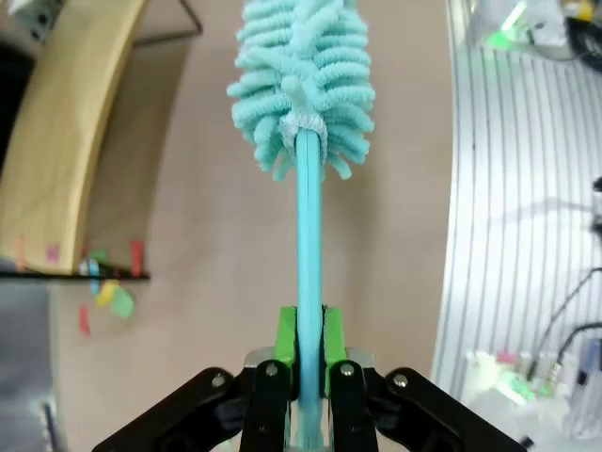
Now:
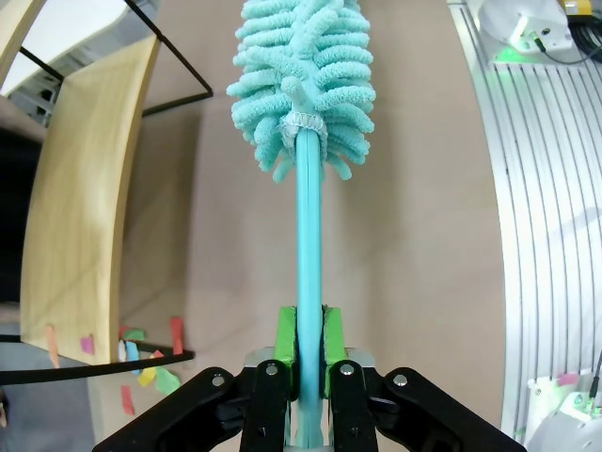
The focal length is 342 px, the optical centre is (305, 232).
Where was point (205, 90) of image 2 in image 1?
[195, 28]
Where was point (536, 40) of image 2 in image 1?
[527, 31]
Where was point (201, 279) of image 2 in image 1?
[166, 204]
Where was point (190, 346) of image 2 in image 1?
[148, 268]
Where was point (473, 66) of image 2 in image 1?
[459, 44]
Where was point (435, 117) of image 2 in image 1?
[408, 82]
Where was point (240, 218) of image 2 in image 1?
[209, 151]
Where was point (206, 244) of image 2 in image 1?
[174, 172]
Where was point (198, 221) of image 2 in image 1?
[169, 150]
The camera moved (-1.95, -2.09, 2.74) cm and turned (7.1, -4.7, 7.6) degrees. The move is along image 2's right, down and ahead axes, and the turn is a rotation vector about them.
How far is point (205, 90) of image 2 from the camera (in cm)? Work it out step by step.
Match in image 1: (195, 28)
Lens distortion: too large to triangulate
Depth by eye: about 52.0 cm
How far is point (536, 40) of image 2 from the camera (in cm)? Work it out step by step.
Match in image 1: (527, 31)
Lens distortion: too large to triangulate
Depth by eye: about 48.8 cm
